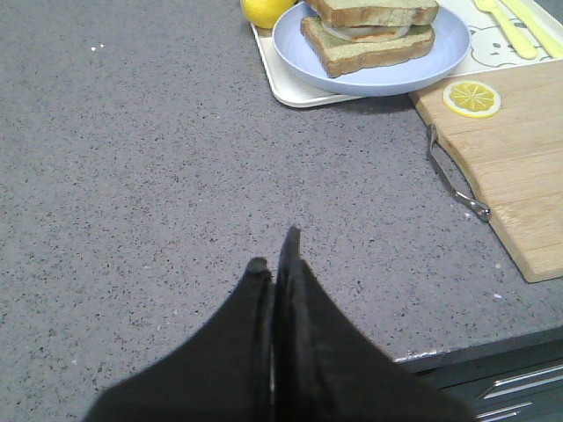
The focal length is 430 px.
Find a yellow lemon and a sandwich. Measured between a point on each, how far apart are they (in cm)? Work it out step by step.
Yellow lemon: at (471, 98), depth ≈ 44.8 cm
Sandwich: at (354, 35), depth ≈ 49.1 cm
Offset in the image plane ≈ 13.9 cm
Depth offset = 49.1 - 44.8 = 4.3 cm
Straight-line distance = √(offset in the image plane² + depth offset²) = √(13.9² + 4.3²) = 14.5 cm
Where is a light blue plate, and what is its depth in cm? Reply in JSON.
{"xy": [409, 81], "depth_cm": 43.4}
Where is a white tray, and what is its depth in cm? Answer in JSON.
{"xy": [294, 92], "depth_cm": 49.0}
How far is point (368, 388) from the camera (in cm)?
6.3
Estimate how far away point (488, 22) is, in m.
0.571
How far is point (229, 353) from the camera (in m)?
0.071
